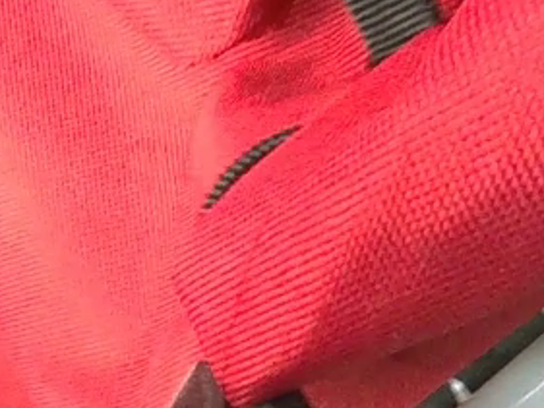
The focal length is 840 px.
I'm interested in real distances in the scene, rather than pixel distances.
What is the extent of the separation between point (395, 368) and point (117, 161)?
0.08m

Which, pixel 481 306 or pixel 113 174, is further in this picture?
pixel 113 174

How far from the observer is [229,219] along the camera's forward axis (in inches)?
4.85

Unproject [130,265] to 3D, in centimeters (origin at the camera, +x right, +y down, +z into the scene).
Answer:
(-3.1, 1.4, 18.5)

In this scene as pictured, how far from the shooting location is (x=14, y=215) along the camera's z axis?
197mm

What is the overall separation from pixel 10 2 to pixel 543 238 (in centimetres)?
13.1

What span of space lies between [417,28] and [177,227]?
0.230 ft

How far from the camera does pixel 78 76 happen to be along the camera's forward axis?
184 millimetres

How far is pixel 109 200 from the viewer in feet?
0.61

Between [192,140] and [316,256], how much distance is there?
0.208 feet

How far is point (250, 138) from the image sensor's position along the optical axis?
0.15 meters

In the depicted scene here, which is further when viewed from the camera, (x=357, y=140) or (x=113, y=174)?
(x=113, y=174)

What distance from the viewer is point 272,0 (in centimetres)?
14.9

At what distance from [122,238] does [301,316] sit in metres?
0.08

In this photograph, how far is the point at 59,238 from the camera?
19.2cm

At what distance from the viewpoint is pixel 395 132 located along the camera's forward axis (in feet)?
0.36

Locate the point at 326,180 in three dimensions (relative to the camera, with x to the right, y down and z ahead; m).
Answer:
(0.007, -0.003, 0.114)

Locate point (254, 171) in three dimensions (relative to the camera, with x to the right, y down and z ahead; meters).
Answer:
(-0.003, -0.005, 0.127)

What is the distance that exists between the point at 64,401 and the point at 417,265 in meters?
0.12

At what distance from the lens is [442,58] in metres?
0.11
